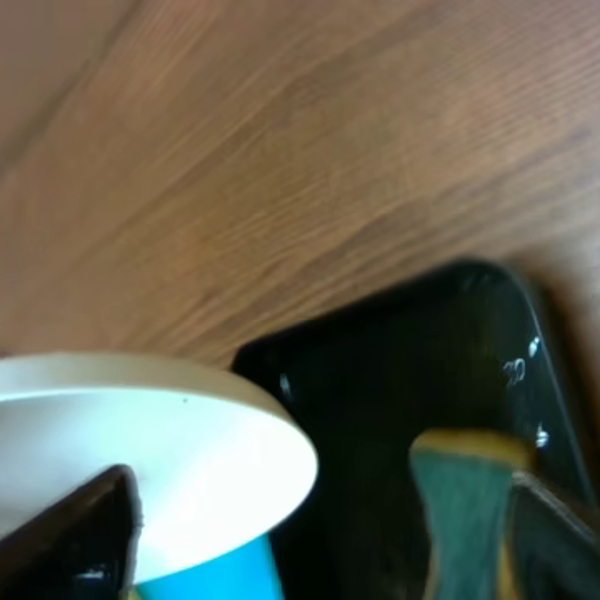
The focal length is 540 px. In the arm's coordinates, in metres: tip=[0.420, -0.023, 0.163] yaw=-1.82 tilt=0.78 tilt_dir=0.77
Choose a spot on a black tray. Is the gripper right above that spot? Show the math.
Black tray: pixel (434, 357)
Going straight down, the gripper lands at: (586, 365)
Error right in the picture ≈ -0.071 m
Error up in the picture ≈ -0.004 m
Picture right, in the arm's axes = (cos(yaw), sin(yaw)) = (cos(-1.82), sin(-1.82)) = (-0.247, -0.969)
Picture up, in the arm's axes = (-sin(yaw), cos(yaw)) = (0.969, -0.247)
Move = error right × picture right + error up × picture up = -0.071 × (-0.247, -0.969) + (-0.004) × (0.969, -0.247) = (0.014, 0.070) m
New position = tip + move = (0.420, -0.023) + (0.014, 0.070) = (0.434, 0.047) m
Distance to move = √(0.014² + 0.070²) = 0.071 m
Lined up (within 0.02 m)? 0.071 ≥ 0.02, so no
